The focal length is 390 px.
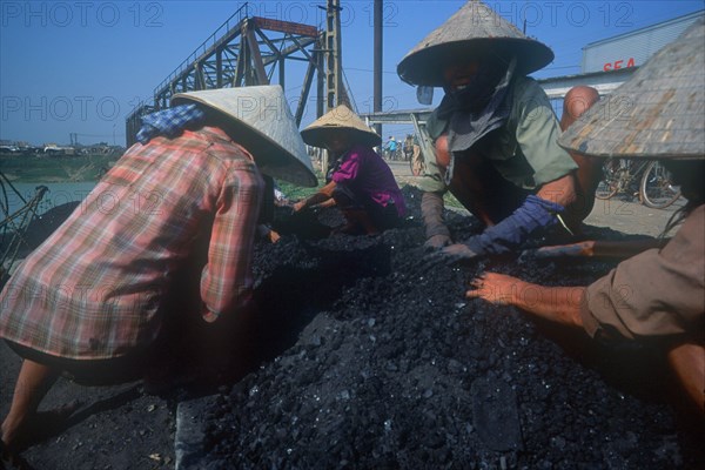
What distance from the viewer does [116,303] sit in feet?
4.75

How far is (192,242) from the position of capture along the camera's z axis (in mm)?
1647

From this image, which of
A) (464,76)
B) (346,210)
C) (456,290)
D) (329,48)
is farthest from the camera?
(329,48)

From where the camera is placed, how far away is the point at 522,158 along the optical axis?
2.40 metres

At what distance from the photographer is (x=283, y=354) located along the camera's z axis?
6.44 ft

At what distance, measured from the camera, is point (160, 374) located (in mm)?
1896

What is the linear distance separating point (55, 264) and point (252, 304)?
0.80 m

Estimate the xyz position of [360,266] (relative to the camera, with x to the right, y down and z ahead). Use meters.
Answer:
(0.05, 0.21, 2.65)

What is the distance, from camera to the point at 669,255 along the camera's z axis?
3.57 feet

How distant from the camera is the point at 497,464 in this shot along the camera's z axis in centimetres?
133

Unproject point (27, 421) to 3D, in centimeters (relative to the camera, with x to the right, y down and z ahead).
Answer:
(-138, 79, 165)

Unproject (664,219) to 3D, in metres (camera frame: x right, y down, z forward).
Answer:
(5.93, -0.30, 7.37)

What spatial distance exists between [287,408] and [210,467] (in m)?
0.34

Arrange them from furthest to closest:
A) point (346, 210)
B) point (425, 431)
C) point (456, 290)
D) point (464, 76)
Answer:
point (346, 210) > point (464, 76) > point (456, 290) > point (425, 431)

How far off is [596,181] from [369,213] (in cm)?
197

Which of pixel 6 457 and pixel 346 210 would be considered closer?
pixel 6 457

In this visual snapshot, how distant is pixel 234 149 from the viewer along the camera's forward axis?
170 cm

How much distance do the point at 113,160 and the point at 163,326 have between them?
77.0 feet

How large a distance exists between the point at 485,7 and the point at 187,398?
9.15 ft

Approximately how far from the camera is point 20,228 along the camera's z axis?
3.96m

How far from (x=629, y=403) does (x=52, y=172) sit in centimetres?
2199

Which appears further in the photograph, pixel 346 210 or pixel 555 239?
pixel 346 210
